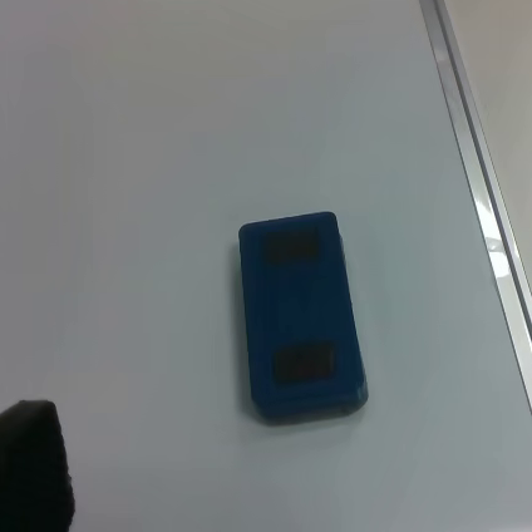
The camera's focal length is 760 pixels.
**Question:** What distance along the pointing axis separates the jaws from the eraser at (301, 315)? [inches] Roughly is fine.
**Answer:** 10

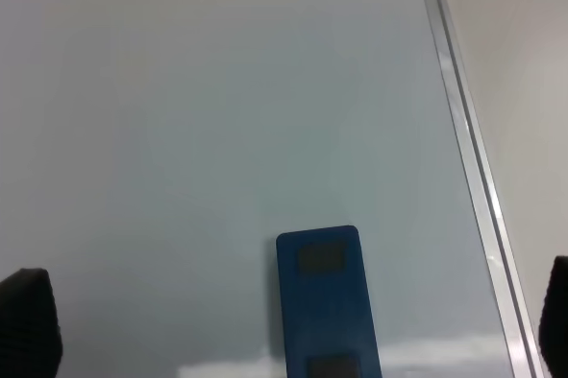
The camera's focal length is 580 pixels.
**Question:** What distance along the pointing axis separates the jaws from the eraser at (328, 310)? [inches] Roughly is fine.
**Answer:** 8

